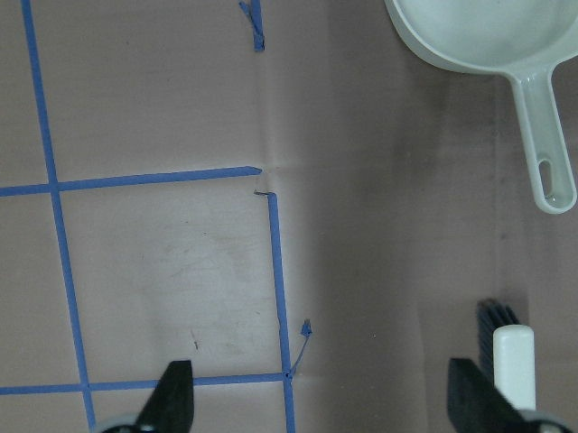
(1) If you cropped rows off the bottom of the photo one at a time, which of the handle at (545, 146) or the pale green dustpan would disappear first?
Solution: the handle
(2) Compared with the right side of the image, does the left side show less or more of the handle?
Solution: less
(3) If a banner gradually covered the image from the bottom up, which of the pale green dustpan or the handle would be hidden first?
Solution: the handle
